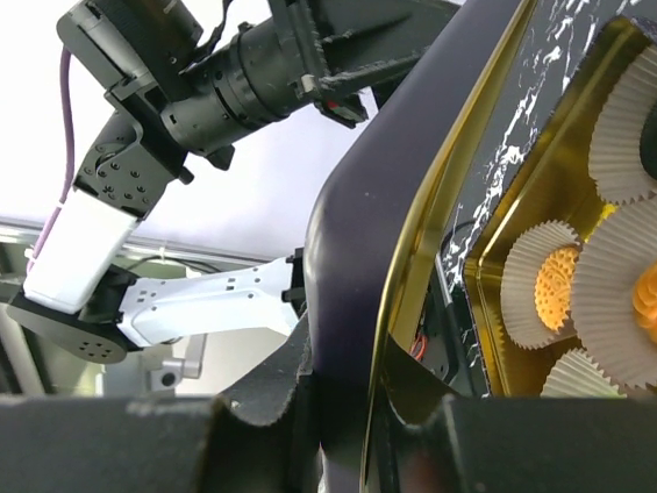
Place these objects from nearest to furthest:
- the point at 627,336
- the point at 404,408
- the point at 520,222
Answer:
the point at 404,408 → the point at 627,336 → the point at 520,222

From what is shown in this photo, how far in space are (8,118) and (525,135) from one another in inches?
26.55

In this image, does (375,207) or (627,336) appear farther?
(627,336)

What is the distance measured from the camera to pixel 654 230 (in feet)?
0.586

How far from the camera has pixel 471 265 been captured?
11.68 inches

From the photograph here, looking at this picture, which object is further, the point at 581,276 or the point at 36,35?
the point at 36,35

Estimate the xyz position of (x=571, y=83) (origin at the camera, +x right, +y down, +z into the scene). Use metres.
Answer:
(0.117, -0.079, 0.216)

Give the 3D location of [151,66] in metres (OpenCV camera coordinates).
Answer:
(-0.103, -0.105, 0.272)

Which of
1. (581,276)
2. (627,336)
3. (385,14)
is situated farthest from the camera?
(385,14)

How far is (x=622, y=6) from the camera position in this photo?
26.5cm

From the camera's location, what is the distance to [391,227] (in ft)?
0.239

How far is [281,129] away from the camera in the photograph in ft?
2.273

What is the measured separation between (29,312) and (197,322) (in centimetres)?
15.6

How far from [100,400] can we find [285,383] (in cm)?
5.3

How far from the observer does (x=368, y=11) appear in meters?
0.237

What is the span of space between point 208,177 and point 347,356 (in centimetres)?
69.8

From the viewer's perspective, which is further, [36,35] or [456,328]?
[36,35]

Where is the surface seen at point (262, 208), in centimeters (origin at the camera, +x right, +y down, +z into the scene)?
(-11.3, -6.4, 78.8)

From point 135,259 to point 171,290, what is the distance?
310 millimetres

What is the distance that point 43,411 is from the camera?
0.111 ft

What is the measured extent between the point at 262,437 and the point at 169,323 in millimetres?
470

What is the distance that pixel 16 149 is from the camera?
0.681 meters

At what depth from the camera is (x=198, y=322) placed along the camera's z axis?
0.481m
